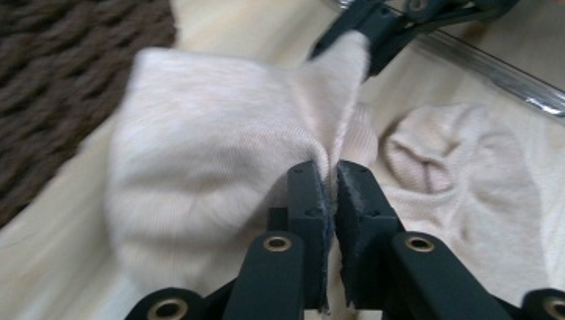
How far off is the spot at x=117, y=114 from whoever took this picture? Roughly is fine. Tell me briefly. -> The distance between the lens and the spot at x=117, y=114 is 17 cm.
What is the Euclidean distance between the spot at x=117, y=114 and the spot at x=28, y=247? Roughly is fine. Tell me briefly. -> The spot at x=117, y=114 and the spot at x=28, y=247 sit about 7 cm from each other.
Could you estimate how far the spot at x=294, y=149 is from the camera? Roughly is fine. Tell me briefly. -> Along the camera's viewing axis, the spot at x=294, y=149 is 9 cm out.
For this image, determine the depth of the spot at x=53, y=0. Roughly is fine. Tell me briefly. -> The spot at x=53, y=0 sits 12 cm from the camera.
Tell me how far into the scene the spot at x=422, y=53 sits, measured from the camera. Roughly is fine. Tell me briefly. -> Looking through the camera, the spot at x=422, y=53 is about 19 cm away.
